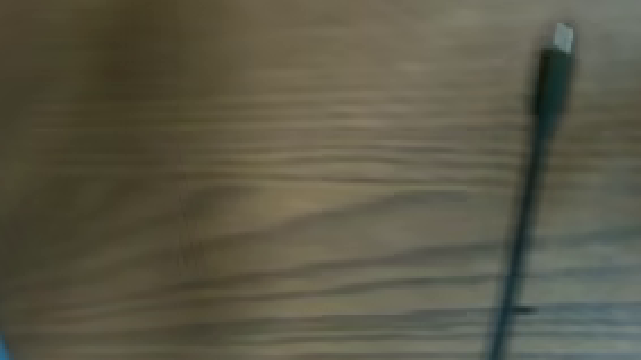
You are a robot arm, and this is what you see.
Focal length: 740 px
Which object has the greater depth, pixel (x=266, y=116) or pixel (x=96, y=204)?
pixel (x=96, y=204)

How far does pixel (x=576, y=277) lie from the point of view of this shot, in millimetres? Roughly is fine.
218 millimeters

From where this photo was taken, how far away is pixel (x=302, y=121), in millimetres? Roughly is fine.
255 millimeters

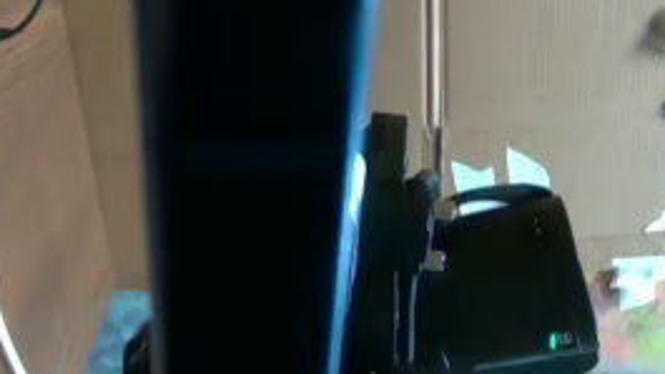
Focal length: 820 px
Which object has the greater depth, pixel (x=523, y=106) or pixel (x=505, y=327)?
pixel (x=523, y=106)

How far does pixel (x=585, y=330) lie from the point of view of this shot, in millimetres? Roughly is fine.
286 millimeters

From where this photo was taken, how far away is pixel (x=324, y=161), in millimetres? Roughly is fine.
51 millimeters

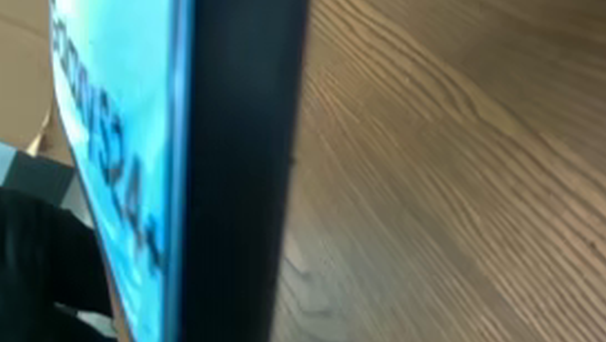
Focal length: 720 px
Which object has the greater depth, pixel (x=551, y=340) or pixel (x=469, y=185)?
pixel (x=469, y=185)

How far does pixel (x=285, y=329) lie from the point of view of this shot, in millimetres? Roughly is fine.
499 millimeters

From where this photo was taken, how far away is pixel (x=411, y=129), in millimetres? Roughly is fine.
453 millimeters

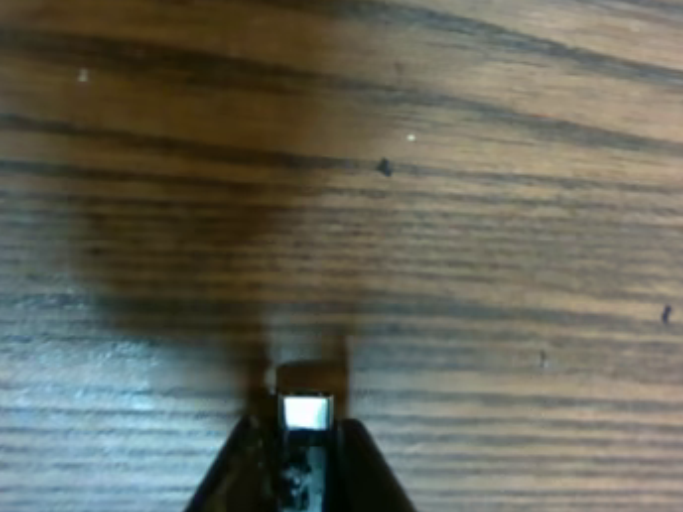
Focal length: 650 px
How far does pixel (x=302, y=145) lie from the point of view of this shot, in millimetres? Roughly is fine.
83 millimeters

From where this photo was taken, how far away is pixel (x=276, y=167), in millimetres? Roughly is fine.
84 millimeters

